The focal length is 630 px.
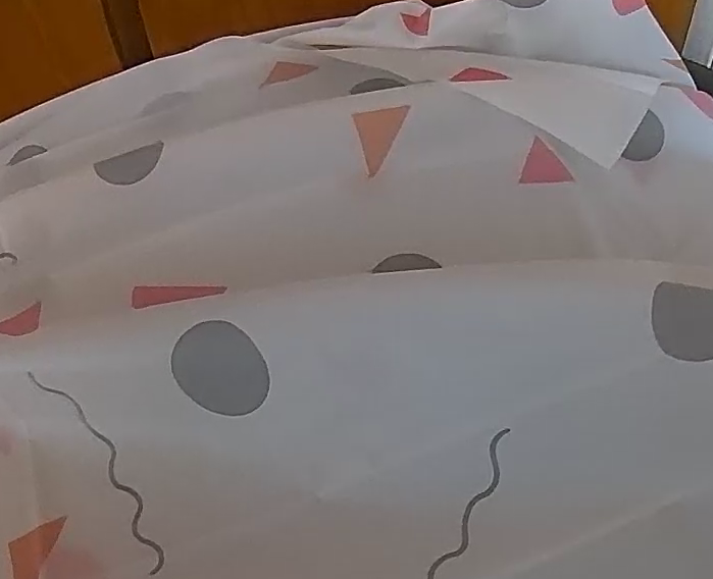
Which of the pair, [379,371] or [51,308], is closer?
[379,371]

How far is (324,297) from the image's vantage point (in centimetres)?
17.6

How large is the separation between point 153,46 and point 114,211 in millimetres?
150

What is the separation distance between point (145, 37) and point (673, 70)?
29.1 cm

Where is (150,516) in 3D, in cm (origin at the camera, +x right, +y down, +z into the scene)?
(-6.8, 6.8, 18.4)

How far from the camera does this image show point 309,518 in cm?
17.6

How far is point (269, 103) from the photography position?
0.323 metres

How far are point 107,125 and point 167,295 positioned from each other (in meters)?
0.152

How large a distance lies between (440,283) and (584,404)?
0.170 feet

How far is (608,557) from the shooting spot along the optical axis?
156mm

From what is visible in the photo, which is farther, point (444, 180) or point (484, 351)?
point (444, 180)

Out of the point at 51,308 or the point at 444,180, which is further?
the point at 444,180

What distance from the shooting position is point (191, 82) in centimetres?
34.5

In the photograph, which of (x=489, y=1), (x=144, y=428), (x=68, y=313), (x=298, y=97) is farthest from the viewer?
(x=298, y=97)

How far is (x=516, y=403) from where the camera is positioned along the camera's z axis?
168 millimetres

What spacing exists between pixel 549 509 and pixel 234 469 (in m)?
0.097

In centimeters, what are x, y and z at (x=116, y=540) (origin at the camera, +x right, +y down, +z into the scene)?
(-7.9, 7.5, 17.9)

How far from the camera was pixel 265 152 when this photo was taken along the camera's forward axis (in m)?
0.263

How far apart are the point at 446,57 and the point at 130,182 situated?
6.31 inches

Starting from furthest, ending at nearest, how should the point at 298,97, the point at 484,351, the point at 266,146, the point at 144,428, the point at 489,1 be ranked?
the point at 298,97, the point at 489,1, the point at 266,146, the point at 144,428, the point at 484,351

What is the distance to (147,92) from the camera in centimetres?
34.3

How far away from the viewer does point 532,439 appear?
168 millimetres

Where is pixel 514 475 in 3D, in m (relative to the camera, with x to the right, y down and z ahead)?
(0.046, 0.053, 0.171)
